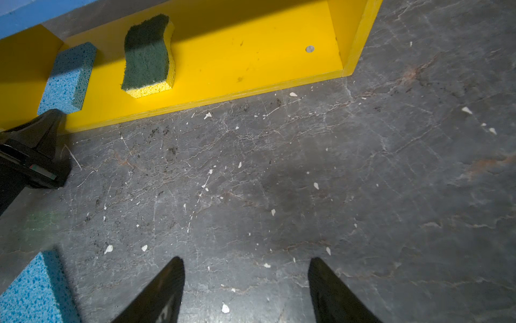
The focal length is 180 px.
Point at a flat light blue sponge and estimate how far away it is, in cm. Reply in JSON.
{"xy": [68, 75], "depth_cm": 30.0}
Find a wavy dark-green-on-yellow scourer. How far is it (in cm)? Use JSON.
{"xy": [148, 55], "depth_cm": 24.7}
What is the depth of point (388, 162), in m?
0.175
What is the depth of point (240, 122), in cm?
22.7
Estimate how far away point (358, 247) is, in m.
0.162
